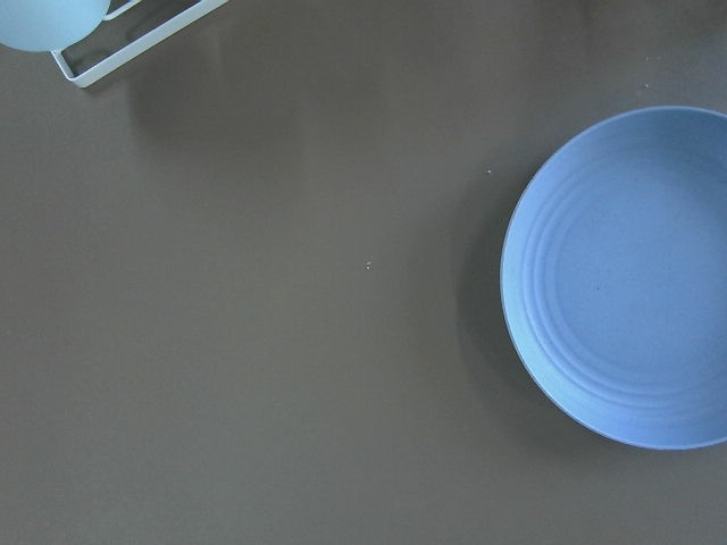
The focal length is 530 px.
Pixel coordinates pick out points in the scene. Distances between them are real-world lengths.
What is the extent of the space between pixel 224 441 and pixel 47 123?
0.863 ft

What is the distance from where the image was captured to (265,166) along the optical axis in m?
0.379

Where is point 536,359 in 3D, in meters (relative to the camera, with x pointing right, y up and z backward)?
(0.119, -0.058, -0.365)

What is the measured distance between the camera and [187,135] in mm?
380

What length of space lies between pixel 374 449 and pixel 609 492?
17.1 centimetres

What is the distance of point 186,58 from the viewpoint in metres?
0.380

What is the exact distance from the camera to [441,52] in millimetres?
378

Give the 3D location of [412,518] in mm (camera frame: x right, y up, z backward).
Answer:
(35, -173, -377)

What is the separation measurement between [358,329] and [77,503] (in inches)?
9.40

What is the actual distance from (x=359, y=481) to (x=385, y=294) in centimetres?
13.5

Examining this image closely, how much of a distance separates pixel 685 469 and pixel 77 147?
0.494 meters

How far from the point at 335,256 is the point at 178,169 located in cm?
12.9

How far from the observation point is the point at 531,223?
1.200 ft

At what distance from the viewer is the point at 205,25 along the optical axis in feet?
1.245

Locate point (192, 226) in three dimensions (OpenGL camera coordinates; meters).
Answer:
(-0.123, 0.035, -0.380)

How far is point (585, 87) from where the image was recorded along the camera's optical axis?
0.377 metres

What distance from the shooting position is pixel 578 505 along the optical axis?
1.234ft

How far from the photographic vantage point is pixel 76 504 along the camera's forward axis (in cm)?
38.0
